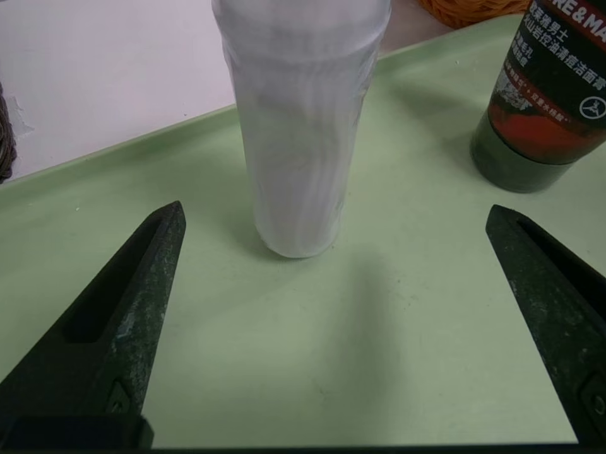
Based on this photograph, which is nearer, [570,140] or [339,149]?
[339,149]

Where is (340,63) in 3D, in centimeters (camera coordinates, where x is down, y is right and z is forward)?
(-3.5, 0.8, 8.8)

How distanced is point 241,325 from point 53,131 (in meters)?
0.15

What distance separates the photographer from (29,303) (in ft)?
0.58

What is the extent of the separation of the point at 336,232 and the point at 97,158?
123mm

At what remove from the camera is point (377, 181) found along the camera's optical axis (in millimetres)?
206

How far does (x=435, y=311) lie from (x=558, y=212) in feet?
0.28

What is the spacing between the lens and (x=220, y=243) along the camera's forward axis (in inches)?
7.47

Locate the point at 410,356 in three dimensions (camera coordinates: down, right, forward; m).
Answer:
(0.053, 0.044, 0.165)

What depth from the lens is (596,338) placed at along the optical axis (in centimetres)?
7.4

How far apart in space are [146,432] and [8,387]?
24 mm

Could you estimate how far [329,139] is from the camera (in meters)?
0.11

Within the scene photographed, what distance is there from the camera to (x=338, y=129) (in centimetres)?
11.0

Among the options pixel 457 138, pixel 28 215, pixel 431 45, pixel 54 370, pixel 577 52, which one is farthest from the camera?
pixel 431 45

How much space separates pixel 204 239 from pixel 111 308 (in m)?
0.11

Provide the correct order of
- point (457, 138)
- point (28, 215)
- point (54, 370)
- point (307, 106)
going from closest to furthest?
1. point (54, 370)
2. point (307, 106)
3. point (28, 215)
4. point (457, 138)

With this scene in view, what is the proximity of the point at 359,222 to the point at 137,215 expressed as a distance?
107mm

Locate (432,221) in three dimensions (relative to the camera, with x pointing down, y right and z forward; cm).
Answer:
(-0.3, 6.2, 19.4)

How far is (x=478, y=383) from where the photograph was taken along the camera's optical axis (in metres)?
0.16

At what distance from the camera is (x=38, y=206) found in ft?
0.65

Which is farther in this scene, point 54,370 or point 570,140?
point 570,140

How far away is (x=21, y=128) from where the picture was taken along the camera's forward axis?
0.733 feet
